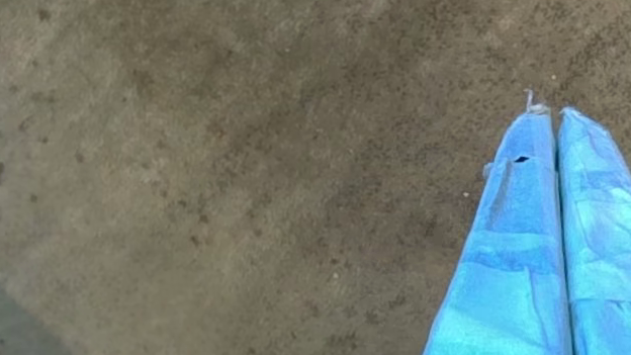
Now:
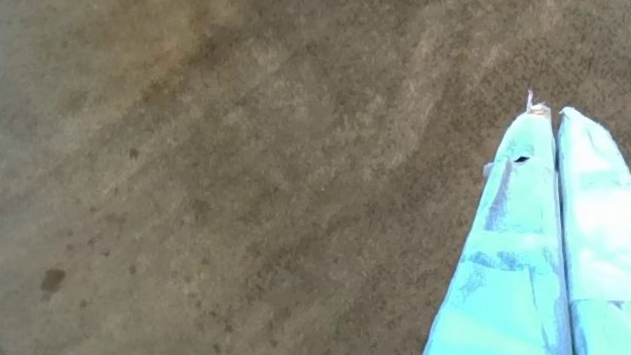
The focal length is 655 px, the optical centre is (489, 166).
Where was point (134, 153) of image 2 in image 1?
[45, 14]
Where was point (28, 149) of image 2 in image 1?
out of view
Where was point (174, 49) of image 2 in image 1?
out of view
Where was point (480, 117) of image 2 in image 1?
out of view
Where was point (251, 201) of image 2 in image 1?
[202, 70]
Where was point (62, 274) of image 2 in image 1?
out of view
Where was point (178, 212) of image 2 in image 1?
[116, 87]
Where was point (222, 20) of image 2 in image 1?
out of view
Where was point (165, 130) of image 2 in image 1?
out of view
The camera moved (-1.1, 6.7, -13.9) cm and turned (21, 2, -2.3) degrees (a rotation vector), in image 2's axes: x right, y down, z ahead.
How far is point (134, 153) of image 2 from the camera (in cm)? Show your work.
Match in image 1: (45, 14)
Lens distortion: small
Corrected for the turn = (45, 14) rotated by (-21, -2, 2.3) degrees = (23, 238)
Shift in x = 23 − 134 = -111 px
Pixels from centre = 23 − 489 = -466 px
Depth = (focal length × move right − pixels from centre × move ahead) / shift = (655 × (-1.1) − (-466) × (-13.9)) / (-111) = (-720.5 − 6477.4) / (-111) = -7197.9 / (-111) = 64.8 cm
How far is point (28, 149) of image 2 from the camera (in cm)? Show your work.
Match in image 1: out of view, so can't triangulate
Estimated depth ≈ 63.9 cm
